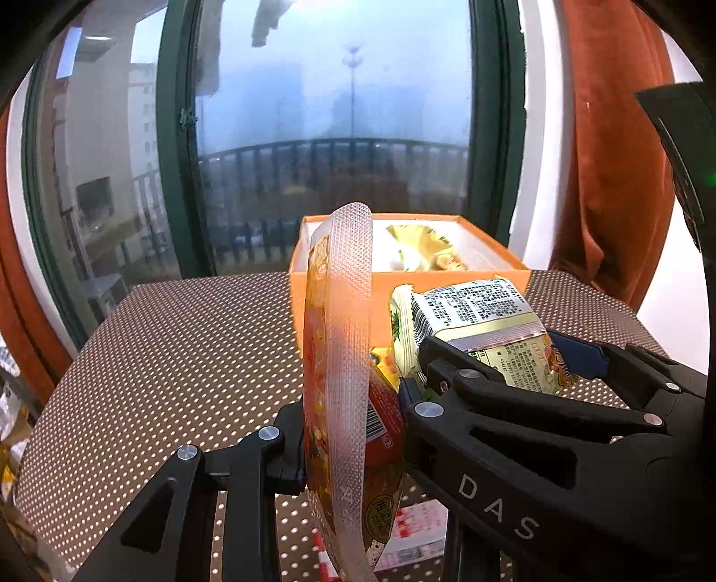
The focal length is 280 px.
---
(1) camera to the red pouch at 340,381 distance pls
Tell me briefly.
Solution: I'd say 6.4 cm.
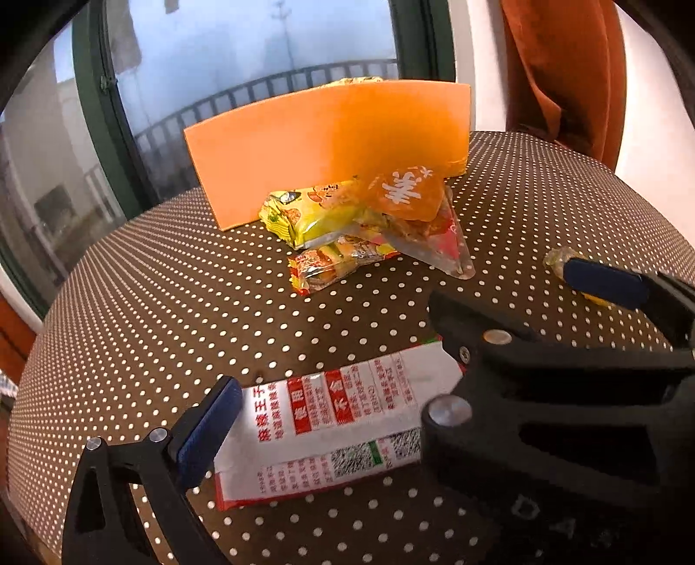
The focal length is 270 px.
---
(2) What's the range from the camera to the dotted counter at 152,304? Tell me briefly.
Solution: Around 19.0 cm.
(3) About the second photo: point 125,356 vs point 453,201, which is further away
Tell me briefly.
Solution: Point 453,201, by depth.
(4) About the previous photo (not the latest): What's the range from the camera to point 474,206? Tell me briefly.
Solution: Point 474,206 sits about 65.7 cm away.
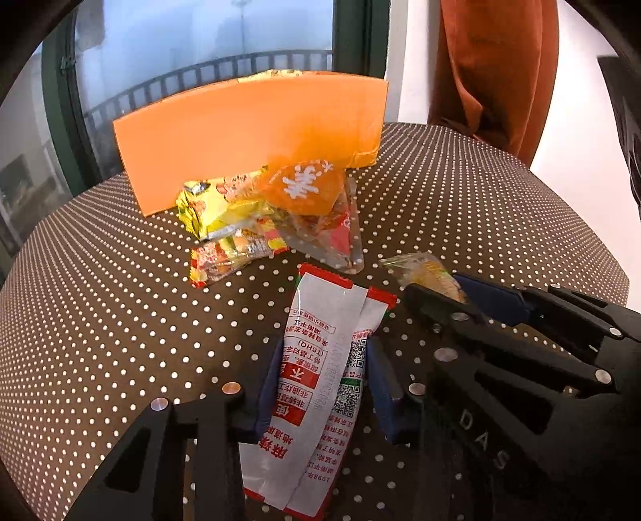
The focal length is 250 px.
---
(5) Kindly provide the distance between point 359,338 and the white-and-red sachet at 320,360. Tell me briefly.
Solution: ~2.4 cm
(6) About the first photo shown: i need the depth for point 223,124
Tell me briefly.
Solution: Approximately 50.1 cm.
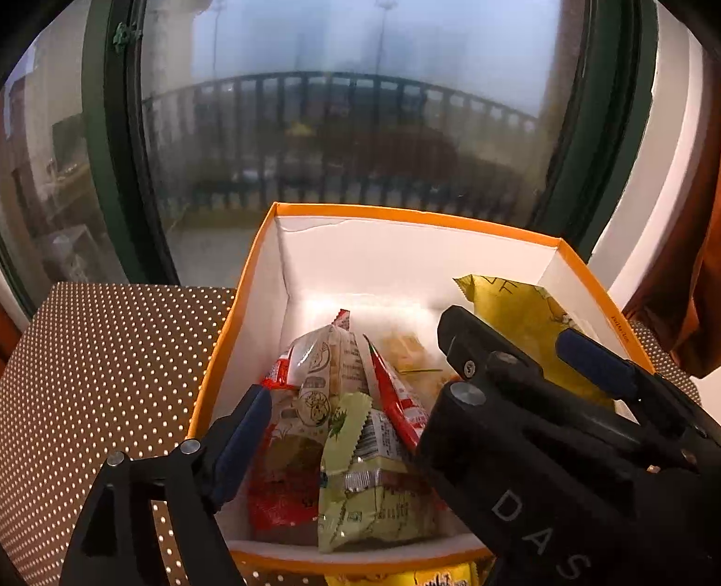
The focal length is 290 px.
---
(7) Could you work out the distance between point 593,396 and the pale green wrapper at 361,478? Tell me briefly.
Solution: approx 12.8 cm
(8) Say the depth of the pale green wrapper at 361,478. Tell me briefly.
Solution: Estimated at 12.0 cm.
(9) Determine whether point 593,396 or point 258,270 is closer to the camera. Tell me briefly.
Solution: Point 593,396, it seems.
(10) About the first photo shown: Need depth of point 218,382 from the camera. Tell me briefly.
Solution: Somewhere near 29.2 cm.
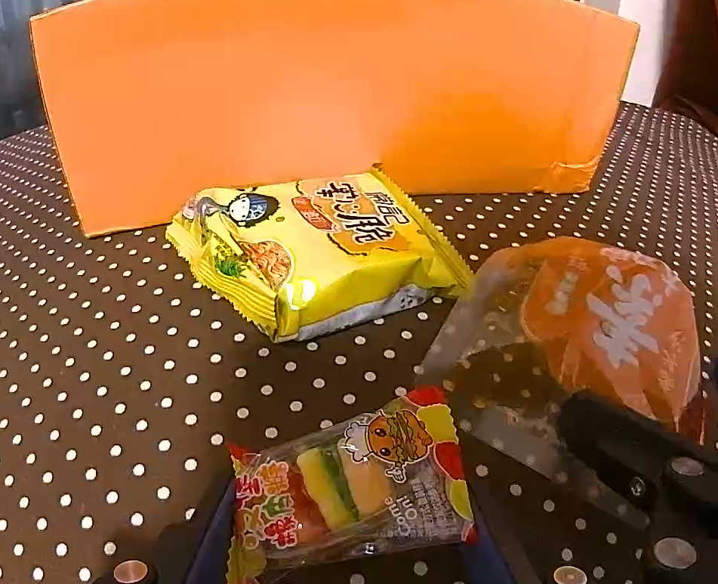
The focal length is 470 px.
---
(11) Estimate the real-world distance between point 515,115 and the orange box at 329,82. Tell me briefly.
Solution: Around 10.4 cm.
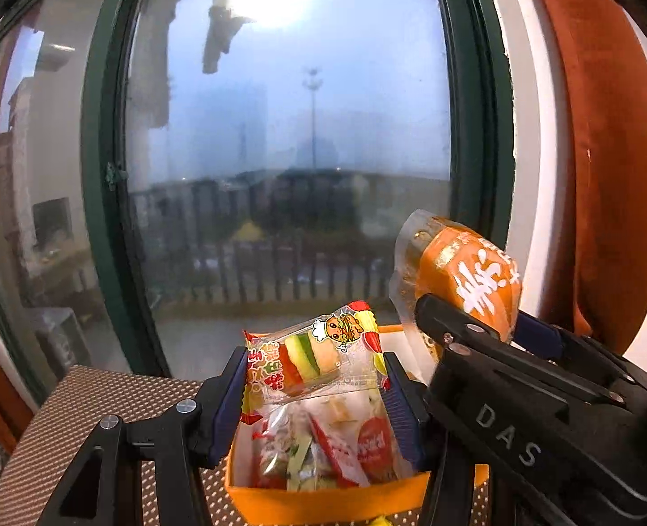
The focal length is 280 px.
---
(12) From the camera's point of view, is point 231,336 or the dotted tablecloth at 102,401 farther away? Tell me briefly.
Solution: My answer is point 231,336.
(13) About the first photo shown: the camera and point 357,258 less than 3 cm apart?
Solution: No.
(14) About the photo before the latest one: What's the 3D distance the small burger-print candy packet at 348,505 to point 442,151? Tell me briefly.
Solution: 19.4 cm
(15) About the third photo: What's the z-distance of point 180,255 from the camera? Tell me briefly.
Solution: 17.7 cm, roughly.
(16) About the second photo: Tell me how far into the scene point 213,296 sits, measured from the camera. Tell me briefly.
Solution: It's 18.4 cm away.
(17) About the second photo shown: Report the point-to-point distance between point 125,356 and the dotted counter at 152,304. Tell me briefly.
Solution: That's roughly 5.5 cm.
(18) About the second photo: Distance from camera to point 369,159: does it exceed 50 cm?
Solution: No.
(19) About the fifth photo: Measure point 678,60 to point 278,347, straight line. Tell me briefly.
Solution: roughly 67.1 cm
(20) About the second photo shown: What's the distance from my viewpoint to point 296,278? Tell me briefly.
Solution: Around 16.0 cm.
